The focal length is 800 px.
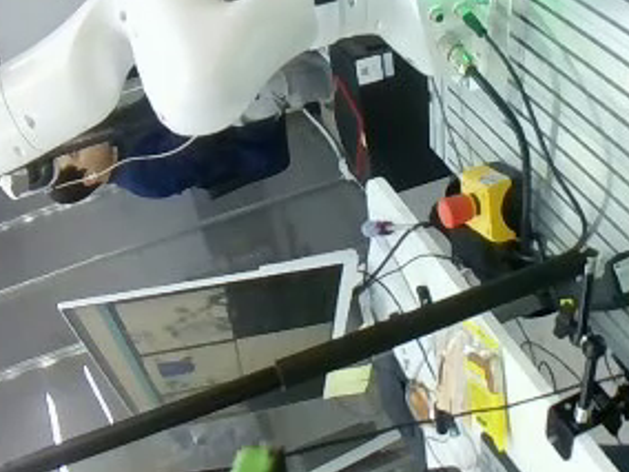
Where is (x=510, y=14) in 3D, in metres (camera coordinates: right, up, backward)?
(0.207, 0.242, -0.820)

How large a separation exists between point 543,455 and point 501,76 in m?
0.437

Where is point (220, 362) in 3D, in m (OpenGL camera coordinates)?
(-0.138, -0.180, -1.134)

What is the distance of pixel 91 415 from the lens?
11.566 feet

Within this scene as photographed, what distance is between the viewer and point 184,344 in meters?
1.059

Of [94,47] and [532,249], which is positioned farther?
[532,249]

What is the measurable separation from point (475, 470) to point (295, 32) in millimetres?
661

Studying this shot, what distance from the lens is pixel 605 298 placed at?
0.758 m

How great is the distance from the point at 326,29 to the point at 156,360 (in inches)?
20.39

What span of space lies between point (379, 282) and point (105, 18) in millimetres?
554

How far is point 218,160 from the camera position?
2856mm

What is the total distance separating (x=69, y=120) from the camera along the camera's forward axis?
2.569 ft

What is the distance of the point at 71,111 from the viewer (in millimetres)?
779

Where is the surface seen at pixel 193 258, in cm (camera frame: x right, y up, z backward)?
(-64.4, -11.5, -419.3)

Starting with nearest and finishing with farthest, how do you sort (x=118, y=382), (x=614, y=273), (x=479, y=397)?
(x=614, y=273) → (x=479, y=397) → (x=118, y=382)

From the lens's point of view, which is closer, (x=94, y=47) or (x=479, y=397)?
(x=94, y=47)

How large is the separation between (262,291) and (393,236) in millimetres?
235

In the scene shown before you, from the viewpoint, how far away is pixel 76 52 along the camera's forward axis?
76.2 centimetres

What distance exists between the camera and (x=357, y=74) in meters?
2.271

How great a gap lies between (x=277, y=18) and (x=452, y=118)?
376 millimetres

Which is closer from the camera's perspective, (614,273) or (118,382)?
(614,273)

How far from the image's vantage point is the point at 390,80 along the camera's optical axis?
231.1 centimetres

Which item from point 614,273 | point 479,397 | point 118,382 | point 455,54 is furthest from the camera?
point 118,382
